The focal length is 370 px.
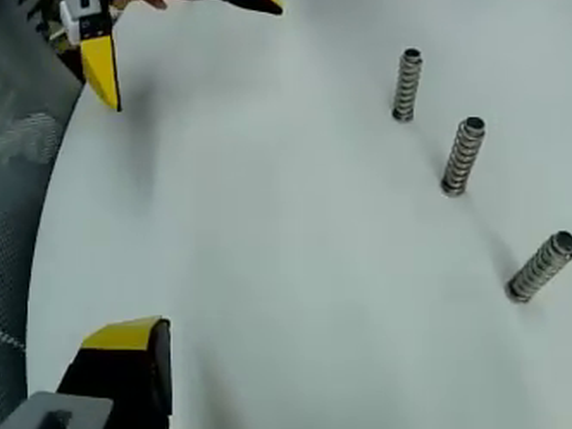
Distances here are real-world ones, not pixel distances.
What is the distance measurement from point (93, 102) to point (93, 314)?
22.7 cm

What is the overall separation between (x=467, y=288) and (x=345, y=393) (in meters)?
0.09

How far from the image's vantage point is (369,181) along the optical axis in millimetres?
234

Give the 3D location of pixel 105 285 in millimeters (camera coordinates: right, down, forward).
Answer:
(-117, 47, 212)

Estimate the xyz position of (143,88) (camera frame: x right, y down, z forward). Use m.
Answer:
(-0.146, -0.117, 0.329)

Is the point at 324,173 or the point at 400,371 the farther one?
the point at 324,173

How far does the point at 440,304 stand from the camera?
18.1 cm

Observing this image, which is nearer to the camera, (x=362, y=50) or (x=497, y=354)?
(x=497, y=354)

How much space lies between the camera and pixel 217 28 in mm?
386

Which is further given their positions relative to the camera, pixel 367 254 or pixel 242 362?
pixel 367 254

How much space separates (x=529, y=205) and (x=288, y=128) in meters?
0.18

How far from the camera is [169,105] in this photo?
30.6cm

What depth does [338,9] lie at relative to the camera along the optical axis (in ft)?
1.28

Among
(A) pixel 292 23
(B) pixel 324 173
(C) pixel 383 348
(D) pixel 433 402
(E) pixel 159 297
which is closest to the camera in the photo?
(D) pixel 433 402

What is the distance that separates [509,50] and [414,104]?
188 millimetres

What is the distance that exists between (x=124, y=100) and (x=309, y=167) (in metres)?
0.21

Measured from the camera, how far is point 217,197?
241mm

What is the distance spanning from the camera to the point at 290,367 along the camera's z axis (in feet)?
0.57

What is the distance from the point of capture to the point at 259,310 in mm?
193

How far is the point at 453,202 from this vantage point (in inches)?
8.51

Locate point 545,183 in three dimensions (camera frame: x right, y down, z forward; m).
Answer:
(0.184, -0.019, 0.214)

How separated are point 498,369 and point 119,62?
0.45 m

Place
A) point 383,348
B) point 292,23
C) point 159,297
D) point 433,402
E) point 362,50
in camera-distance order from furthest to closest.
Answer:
point 292,23 > point 362,50 > point 159,297 > point 383,348 > point 433,402
